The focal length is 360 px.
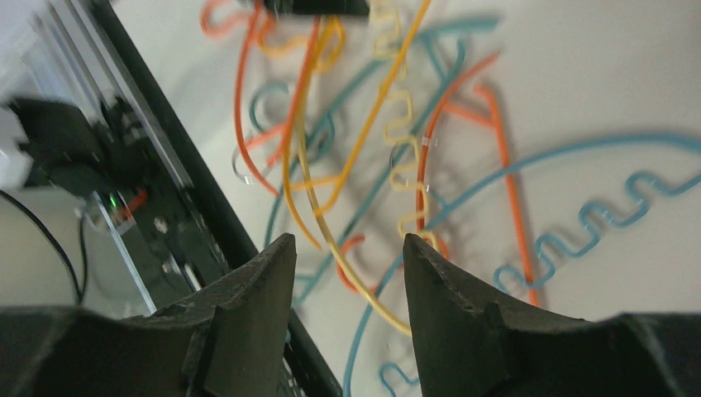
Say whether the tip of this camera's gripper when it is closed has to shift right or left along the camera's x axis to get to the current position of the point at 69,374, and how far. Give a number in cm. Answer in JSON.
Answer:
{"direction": "left", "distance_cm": 2.6}

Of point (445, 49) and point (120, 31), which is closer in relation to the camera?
point (445, 49)

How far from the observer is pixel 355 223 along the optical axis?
377mm

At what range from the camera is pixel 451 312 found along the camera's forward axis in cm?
7.8

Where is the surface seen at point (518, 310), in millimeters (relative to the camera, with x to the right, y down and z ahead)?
(34, 23, 72)

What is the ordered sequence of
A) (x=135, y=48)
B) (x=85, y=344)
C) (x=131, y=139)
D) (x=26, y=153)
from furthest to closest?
(x=135, y=48) → (x=131, y=139) → (x=26, y=153) → (x=85, y=344)

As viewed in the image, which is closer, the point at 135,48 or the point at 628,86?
the point at 628,86

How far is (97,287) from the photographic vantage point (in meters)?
0.474

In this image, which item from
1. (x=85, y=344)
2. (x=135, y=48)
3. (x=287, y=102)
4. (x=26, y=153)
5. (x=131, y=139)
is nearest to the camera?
(x=85, y=344)

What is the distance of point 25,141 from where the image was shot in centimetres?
31.7

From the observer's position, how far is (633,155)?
0.320 m

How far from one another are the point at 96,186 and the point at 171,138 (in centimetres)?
11.1

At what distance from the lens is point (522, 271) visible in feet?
1.117

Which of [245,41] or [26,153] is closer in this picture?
[26,153]

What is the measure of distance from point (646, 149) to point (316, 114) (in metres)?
0.323

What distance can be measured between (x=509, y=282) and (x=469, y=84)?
0.200m

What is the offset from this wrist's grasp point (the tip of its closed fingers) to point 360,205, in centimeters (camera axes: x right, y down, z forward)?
(0.9, -1.0, 23.5)

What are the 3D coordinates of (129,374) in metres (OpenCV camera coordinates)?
(-0.027, 0.021, 0.042)

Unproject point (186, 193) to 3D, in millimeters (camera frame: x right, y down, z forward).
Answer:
(-209, -6, 444)

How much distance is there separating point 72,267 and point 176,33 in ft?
1.146

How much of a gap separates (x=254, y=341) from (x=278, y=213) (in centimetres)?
33.5

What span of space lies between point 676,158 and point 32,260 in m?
0.785

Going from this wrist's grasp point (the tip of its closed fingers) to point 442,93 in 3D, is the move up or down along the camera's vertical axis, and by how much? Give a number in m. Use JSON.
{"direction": "up", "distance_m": 0.123}

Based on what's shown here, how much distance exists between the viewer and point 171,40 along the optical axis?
0.468 metres

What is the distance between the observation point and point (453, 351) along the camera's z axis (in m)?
0.077

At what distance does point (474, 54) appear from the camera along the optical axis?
0.362 meters

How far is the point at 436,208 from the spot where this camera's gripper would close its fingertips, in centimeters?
22.9
